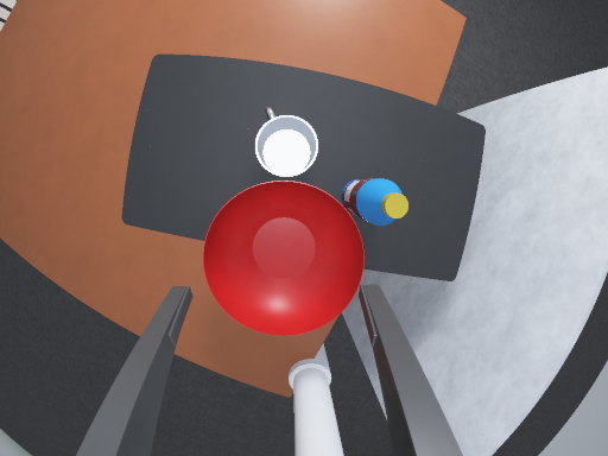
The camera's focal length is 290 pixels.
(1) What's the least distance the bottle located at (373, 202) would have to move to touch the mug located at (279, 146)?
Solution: 2.9 inches
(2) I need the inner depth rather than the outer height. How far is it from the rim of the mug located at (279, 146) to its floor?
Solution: 3.7 inches
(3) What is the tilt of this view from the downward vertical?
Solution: 10°
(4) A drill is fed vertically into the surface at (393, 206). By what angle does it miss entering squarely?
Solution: 1°
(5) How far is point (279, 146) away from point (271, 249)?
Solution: 7.1 inches
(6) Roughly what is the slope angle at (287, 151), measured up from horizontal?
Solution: 0°
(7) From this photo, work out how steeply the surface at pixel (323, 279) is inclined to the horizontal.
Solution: 41°
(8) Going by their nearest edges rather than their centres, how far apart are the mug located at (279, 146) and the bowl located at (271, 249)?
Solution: 0.2 inches
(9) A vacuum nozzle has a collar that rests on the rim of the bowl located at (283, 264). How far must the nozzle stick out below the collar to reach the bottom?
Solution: 3.8 inches
